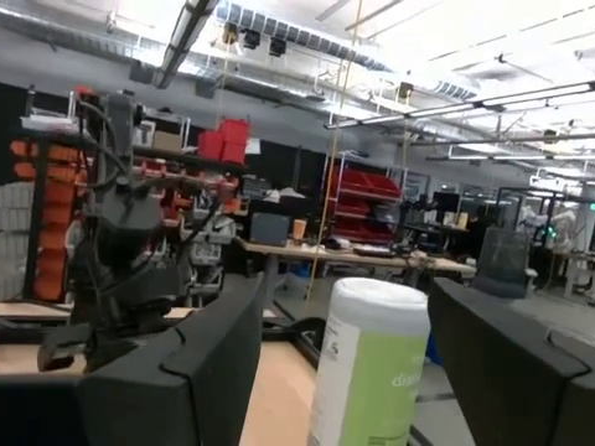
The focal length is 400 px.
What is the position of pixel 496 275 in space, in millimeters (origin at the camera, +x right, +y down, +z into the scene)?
(1847, 491, 3658)

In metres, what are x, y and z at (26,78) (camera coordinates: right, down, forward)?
(-3.069, -1.635, 4.575)

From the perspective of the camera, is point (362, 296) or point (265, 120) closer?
point (362, 296)

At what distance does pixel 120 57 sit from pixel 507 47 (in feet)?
14.739

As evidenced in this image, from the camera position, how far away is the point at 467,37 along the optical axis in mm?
4209

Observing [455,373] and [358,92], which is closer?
[455,373]

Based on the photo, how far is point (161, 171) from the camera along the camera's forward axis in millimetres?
2259

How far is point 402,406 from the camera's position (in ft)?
1.271

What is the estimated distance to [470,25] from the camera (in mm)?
3987

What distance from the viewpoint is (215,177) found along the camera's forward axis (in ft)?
7.620

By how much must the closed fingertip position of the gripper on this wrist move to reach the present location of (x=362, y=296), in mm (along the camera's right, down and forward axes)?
(50, 52, 277)

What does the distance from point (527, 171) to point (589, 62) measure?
61.55 inches

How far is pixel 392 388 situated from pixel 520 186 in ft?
19.176

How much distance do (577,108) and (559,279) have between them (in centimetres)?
220.0

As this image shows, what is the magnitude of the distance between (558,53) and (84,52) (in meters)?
5.374

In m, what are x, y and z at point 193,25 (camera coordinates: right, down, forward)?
(-1.001, -1.912, 3.889)

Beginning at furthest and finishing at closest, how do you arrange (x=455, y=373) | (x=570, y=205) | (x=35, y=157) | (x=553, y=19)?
(x=570, y=205)
(x=553, y=19)
(x=35, y=157)
(x=455, y=373)

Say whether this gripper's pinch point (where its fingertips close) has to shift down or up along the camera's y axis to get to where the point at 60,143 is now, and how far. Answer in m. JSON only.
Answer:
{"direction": "up", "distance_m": 0.493}

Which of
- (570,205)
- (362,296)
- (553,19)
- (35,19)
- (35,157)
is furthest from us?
(570,205)

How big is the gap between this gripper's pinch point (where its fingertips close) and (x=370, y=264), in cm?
260.6

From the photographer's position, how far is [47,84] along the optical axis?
4657 mm

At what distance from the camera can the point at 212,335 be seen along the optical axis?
7.1cm

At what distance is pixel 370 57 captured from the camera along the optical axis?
4621 mm

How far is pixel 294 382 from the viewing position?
0.635m

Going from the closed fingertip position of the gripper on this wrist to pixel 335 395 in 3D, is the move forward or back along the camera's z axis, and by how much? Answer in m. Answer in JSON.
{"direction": "forward", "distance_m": 0.285}

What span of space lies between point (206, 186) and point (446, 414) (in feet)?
6.390

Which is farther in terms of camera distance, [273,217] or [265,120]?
[265,120]
